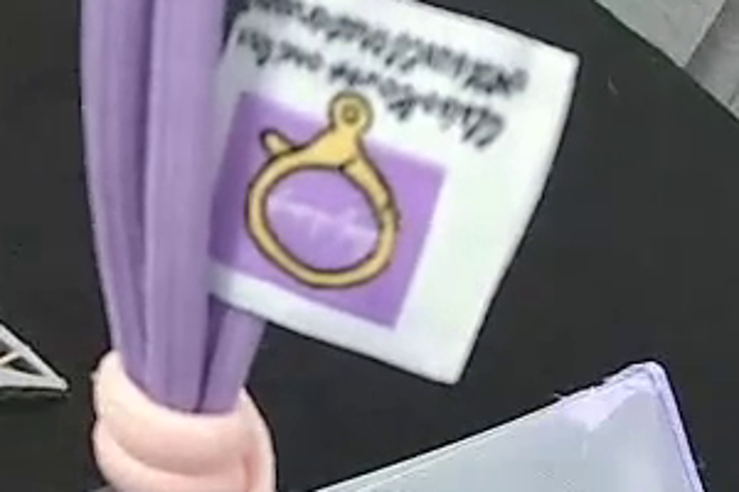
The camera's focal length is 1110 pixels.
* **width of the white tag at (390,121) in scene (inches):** 1.0
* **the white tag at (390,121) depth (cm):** 9.0
